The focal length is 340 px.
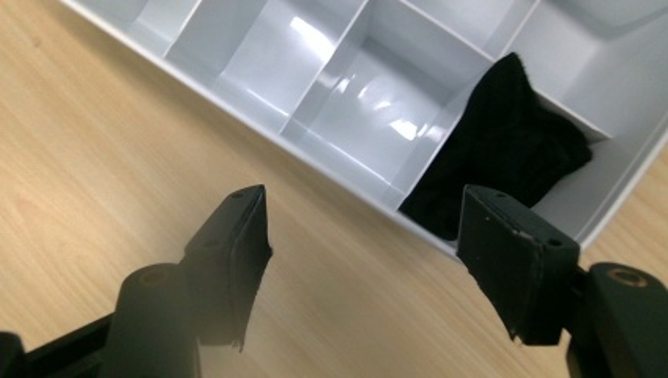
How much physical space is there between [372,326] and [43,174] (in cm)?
22.7

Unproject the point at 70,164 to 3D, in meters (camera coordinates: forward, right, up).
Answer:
(0.213, -0.165, 0.015)

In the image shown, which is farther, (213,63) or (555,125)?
(213,63)

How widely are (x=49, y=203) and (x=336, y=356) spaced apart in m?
0.20

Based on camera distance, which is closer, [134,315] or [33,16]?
[134,315]

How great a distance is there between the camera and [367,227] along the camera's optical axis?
8.13 inches

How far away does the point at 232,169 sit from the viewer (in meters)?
0.21

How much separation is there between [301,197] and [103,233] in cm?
12.9

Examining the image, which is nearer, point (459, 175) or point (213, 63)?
point (459, 175)

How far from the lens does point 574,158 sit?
0.15 meters

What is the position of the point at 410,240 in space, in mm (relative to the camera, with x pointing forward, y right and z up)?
(205, 46, -31)

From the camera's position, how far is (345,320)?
8.29 inches

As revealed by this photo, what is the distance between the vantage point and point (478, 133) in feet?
0.51

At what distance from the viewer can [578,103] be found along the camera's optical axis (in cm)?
18.8

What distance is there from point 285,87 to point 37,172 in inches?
6.56

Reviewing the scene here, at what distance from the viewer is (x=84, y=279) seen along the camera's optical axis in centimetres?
21.7

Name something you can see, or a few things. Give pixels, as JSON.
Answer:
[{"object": "tray", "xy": [331, 169]}]

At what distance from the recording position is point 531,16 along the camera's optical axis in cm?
19.6
